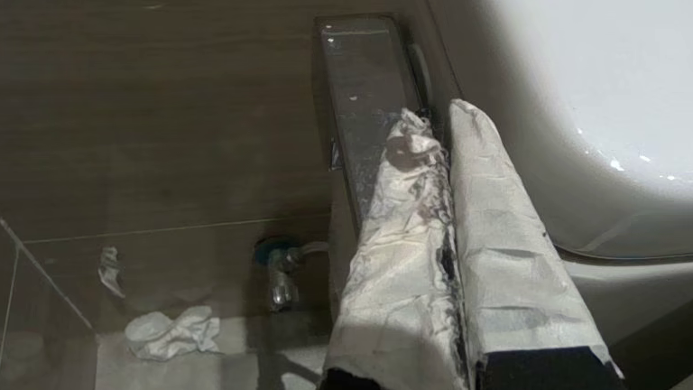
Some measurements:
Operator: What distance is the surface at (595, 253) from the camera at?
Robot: 137 millimetres
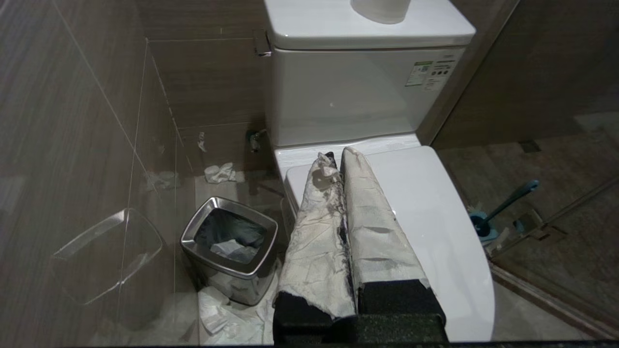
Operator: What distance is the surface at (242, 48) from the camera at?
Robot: 839 millimetres
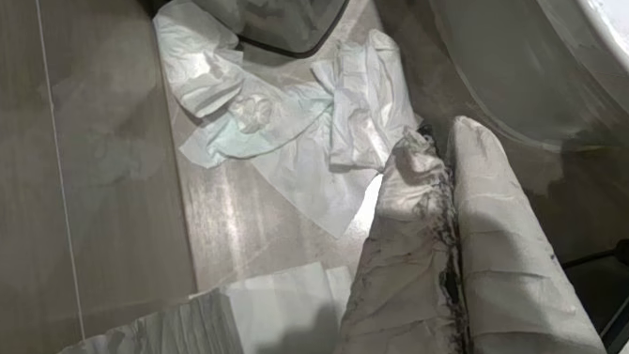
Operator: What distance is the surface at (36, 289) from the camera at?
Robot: 395 millimetres
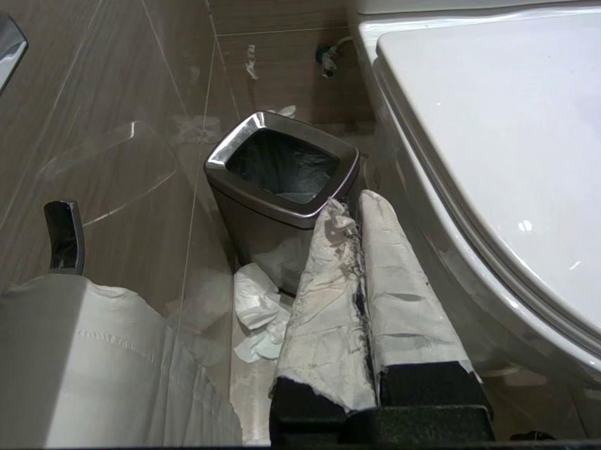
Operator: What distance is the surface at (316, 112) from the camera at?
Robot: 1108 millimetres
